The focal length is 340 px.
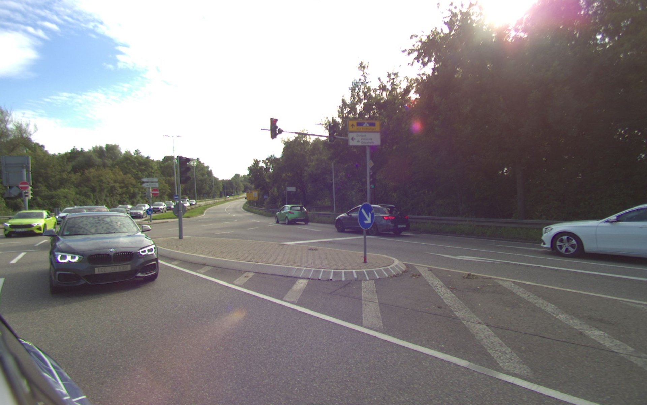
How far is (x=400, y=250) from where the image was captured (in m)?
10.5

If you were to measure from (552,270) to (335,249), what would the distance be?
534cm

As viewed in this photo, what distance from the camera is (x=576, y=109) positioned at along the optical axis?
41.9 ft

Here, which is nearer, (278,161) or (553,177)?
(553,177)

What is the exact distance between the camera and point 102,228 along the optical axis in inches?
339

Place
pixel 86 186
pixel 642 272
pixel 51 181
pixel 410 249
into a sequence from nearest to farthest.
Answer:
pixel 642 272
pixel 410 249
pixel 51 181
pixel 86 186

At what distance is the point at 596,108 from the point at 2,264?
71.3ft

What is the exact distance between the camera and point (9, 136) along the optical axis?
53544mm

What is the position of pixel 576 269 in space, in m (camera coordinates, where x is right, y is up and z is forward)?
(5.52, -1.42, 7.20)

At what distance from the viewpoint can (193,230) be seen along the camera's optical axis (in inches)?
842

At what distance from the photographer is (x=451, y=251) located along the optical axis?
10433 mm

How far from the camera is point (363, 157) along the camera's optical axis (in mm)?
28352

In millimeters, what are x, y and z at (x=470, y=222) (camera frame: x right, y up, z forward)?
(6910, -941, 15277)

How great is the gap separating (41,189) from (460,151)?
61.1m

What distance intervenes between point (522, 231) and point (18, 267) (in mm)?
16514

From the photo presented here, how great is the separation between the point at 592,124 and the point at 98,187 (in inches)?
2820

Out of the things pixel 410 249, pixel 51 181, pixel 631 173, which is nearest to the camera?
pixel 410 249

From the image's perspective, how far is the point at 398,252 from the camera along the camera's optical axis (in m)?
10.2

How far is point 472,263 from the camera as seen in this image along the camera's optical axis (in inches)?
323

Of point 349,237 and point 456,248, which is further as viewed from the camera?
point 349,237

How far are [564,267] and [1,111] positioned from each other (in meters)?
74.6

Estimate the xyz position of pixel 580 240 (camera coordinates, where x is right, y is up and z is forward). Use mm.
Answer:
(7061, -1034, 9052)
